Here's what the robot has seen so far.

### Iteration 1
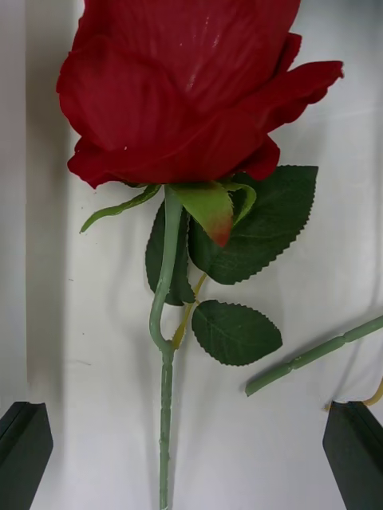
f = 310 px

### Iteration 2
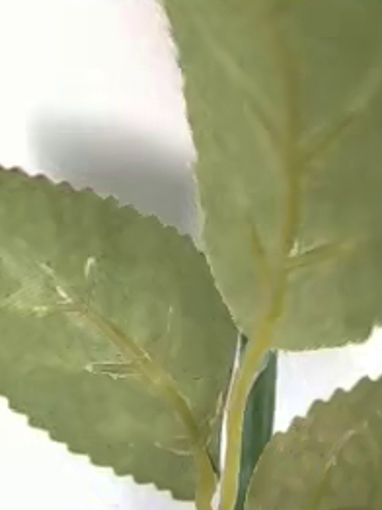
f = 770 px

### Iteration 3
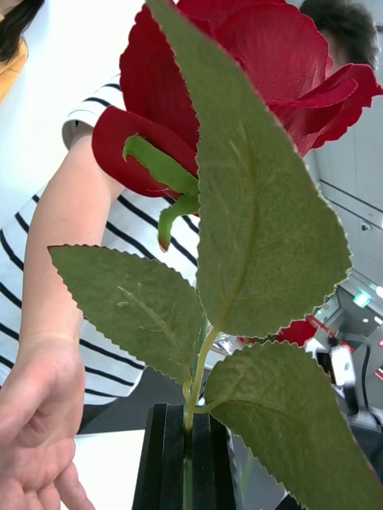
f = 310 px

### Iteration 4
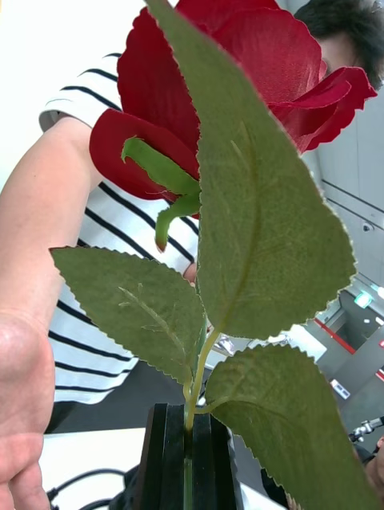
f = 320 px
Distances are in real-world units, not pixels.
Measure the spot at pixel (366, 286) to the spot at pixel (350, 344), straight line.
39.3 inches

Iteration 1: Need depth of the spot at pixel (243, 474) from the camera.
7.9 inches

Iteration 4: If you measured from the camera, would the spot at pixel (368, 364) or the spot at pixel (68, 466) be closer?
the spot at pixel (68, 466)

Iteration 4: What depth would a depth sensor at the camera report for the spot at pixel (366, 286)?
201.9 inches

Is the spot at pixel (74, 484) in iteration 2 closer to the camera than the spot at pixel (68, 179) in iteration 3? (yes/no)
yes

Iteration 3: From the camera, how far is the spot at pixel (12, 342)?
21.6 inches

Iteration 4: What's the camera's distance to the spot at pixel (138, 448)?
29.8 inches

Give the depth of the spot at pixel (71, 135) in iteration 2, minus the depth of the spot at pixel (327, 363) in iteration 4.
-184.3 inches

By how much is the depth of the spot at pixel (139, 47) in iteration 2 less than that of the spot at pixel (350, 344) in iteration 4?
189.9 inches

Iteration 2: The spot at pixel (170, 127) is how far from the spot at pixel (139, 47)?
0.6 inches

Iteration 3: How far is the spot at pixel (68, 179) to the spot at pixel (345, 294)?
217.0 inches

